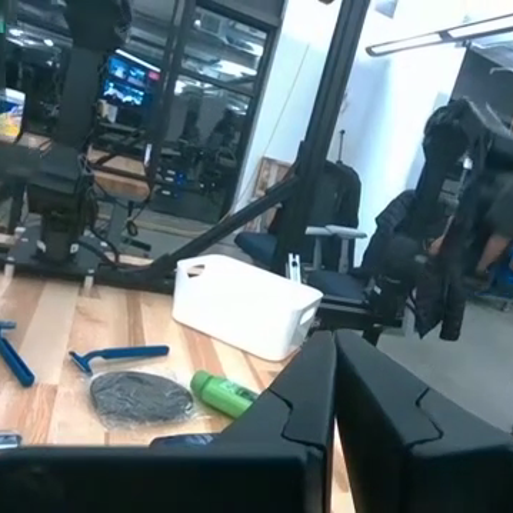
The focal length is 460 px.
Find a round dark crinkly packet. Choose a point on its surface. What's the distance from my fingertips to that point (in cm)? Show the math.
Where the fingertips would meet: pixel (337, 341), depth ~ 11.0 cm
Round dark crinkly packet: pixel (137, 397), depth ~ 45.6 cm
Ahead = object depth - fingertip depth = 45.6 - 11.0 = 34.6 cm
Right of the fingertips ~ -16.5 cm
Down from the fingertips ~ 11.7 cm
Straight-line distance = sqrt(ahead**2 + right**2 + down**2) = sqrt(34.6**2 + (-16.5)**2 + 11.7**2) = 40.1 cm
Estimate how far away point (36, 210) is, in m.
0.664
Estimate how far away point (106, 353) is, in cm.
50.9
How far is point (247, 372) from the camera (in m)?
0.575
